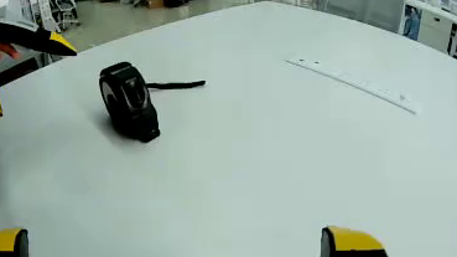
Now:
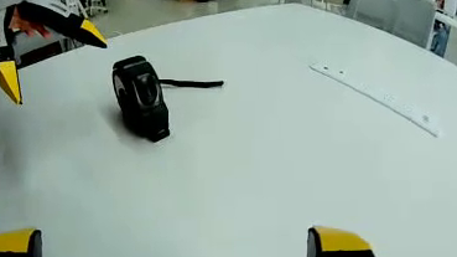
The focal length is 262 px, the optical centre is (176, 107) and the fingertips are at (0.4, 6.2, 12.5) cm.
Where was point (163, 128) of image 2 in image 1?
[153, 128]
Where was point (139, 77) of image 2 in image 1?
[127, 81]
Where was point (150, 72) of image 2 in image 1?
[137, 76]
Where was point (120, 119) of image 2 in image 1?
[110, 124]
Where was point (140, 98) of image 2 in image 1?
[130, 101]
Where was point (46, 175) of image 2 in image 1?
[42, 184]
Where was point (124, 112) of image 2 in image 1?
[113, 117]
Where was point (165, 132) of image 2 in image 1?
[155, 132]
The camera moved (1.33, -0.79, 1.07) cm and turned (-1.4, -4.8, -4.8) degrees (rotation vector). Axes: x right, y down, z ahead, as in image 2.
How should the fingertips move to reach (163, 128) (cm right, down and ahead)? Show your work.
Match in image 1: (153, 128)
Lens distortion: small
Without the rotation = (153, 128) rotated by (1.4, 4.8, 4.8) degrees = (174, 120)
Disparity in x = 174 − 163 = 11 px
Pixels from centre = 174 − 176 = -2 px
Depth = (focal length × move right − pixels from centre × move ahead) ÷ disparity = (262 × 1.33 − (-2) × 1.07) ÷ 11 = (348.46 − (-2.14)) ÷ 11 = 350.6 ÷ 11 = 31.9 cm
Right of the camera = (x − centre x) × depth ÷ focal length = (163 − 176) × 31.9 ÷ 262 = -1.6 cm
Down from the camera = (y − centre y) × depth ÷ focal length = (128 − 107) × 31.9 ÷ 262 = 2.6 cm
From the fingertips = (right, down, depth) − fingertips = (-1.6, 2.6, 31.9) − (0.4, 6.2, 12.5) = (-2.0, -3.6, 19.4) cm
Would the fingertips close on that exact spot? no
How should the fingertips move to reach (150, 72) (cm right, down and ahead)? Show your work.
Match in image 1: (137, 76)
Lens distortion: small
Without the rotation = (137, 76) rotated by (1.4, 4.8, 4.8) degrees = (162, 68)
Disparity in x = 162 − 150 = 12 px
Pixels from centre = 162 − 176 = -14 px
Depth = (focal length × move right − pixels from centre × move ahead) ÷ disparity = (262 × 1.33 − (-14) × 1.07) ÷ 12 = (348.46 − (-14.98)) ÷ 12 = 363.44 ÷ 12 = 30.3 cm
Right of the camera = (x − centre x) × depth ÷ focal length = (150 − 176) × 30.3 ÷ 262 = -3.0 cm
Down from the camera = (y − centre y) × depth ÷ focal length = (72 − 107) × 30.3 ÷ 262 = -4.0 cm
From the fingertips = (right, down, depth) − fingertips = (-3.0, -4.0, 30.3) − (0.4, 6.2, 12.5) = (-3.4, -10.2, 17.8) cm
Would the fingertips close on that exact spot? no
